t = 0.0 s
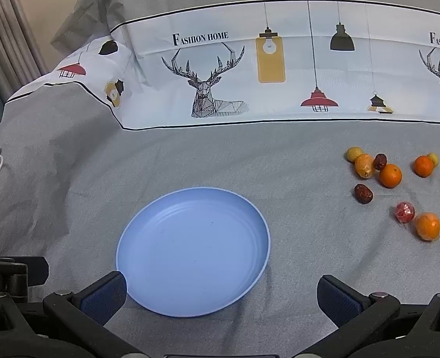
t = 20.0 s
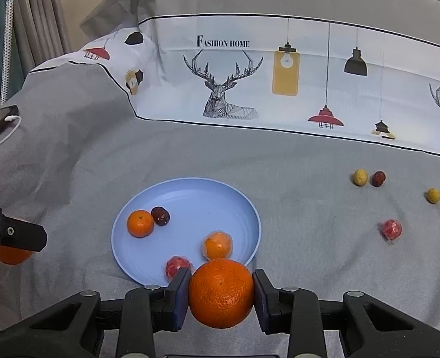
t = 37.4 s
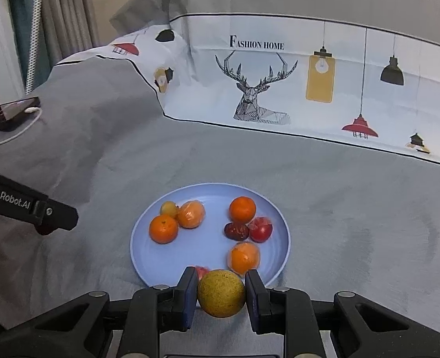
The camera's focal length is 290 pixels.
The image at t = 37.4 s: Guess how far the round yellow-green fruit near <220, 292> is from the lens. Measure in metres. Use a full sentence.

The depth of the round yellow-green fruit near <220, 292> is 0.119 m.

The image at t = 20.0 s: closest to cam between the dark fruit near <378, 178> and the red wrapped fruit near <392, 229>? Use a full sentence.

Measured from the camera, the closer of the dark fruit near <378, 178> and the red wrapped fruit near <392, 229> is the red wrapped fruit.

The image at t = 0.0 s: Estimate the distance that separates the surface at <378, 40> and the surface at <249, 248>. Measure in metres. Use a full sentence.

The segment joining the surface at <378, 40> and the surface at <249, 248> has a length of 0.558 m.

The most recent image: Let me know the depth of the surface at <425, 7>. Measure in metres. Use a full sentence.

The distance between the camera and the surface at <425, 7> comes out to 0.463 m.

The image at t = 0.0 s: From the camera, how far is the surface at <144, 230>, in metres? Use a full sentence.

The camera sees the surface at <144, 230> at a depth of 0.405 m.

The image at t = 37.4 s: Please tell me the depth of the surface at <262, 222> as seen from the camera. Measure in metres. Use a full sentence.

The image puts the surface at <262, 222> at a depth of 0.366 m.

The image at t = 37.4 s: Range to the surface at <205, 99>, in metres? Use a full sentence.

Seen from the camera, the surface at <205, 99> lies at a depth of 0.683 m.

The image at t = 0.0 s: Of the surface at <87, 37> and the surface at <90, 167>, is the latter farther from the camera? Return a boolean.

false

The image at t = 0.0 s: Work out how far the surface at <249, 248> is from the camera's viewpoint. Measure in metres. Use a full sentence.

Measured from the camera, the surface at <249, 248> is 0.362 m away.

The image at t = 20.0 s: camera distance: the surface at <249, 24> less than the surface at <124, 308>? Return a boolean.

false

